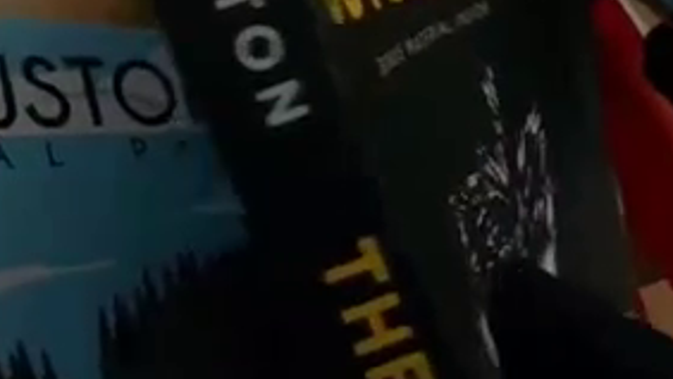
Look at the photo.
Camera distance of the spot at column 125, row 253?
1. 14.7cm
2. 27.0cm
1. 14.7cm
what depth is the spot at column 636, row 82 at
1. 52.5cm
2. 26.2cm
2. 26.2cm
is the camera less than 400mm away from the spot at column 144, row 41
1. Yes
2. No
1. Yes
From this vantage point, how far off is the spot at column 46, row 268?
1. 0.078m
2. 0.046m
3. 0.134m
3. 0.134m
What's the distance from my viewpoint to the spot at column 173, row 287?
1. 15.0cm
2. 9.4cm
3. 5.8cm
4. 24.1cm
1. 15.0cm
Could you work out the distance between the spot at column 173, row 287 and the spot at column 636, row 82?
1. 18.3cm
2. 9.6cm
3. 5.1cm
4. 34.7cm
1. 18.3cm
